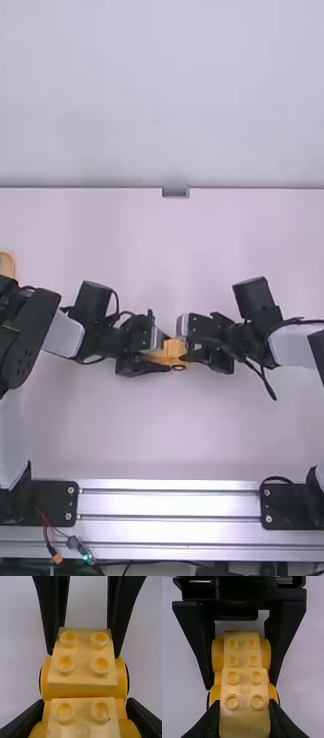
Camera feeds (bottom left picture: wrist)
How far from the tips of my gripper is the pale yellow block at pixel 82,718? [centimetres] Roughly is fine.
4 centimetres
